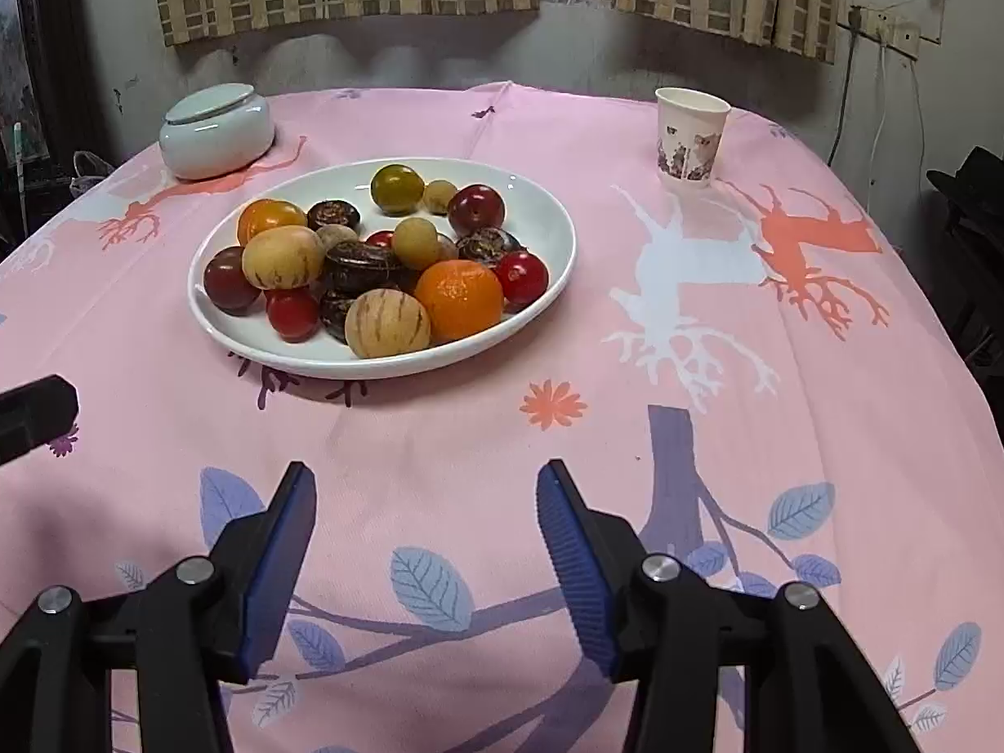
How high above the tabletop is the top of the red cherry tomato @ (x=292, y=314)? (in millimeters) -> It reaches 34 mm.
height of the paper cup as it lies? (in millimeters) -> Its top is 78 mm up.
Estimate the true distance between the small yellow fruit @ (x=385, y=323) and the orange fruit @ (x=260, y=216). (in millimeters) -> It's about 135 mm.
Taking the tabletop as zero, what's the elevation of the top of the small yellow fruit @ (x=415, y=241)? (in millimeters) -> It reaches 60 mm.
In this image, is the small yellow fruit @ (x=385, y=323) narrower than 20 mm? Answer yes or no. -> No.
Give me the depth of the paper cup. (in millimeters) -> Looks like 360 mm.
